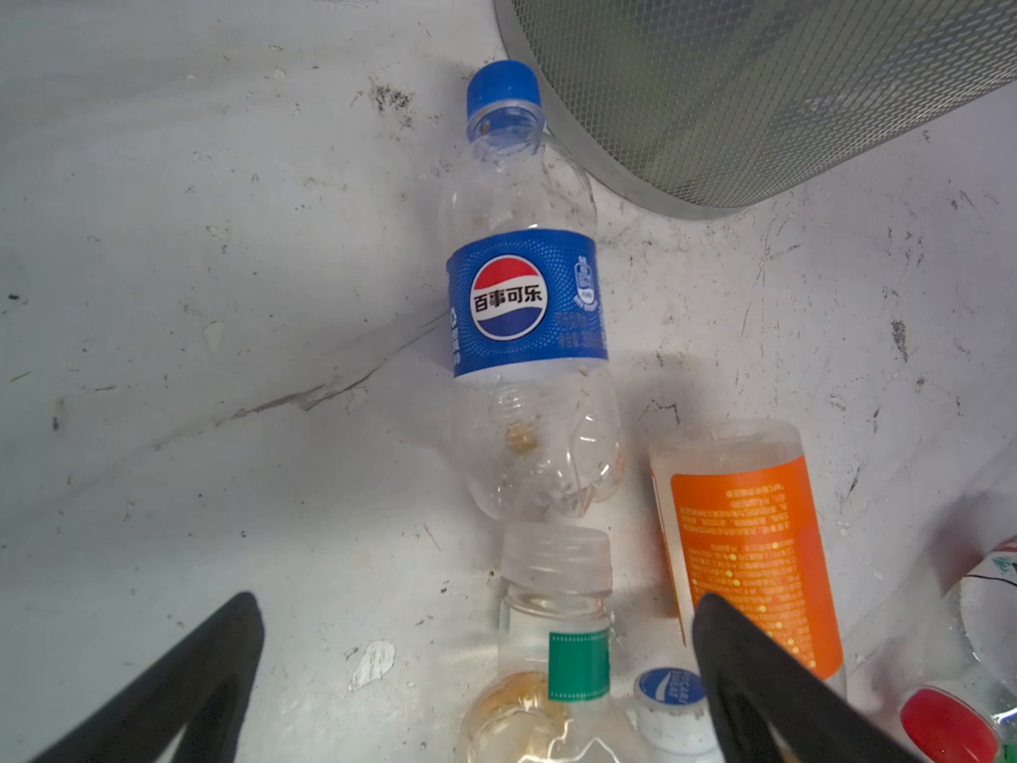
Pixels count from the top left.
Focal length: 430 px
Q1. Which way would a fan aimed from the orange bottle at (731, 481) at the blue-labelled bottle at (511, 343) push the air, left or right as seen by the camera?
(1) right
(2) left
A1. 2

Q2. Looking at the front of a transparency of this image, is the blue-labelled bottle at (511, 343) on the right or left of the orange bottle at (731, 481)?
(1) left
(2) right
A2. 1

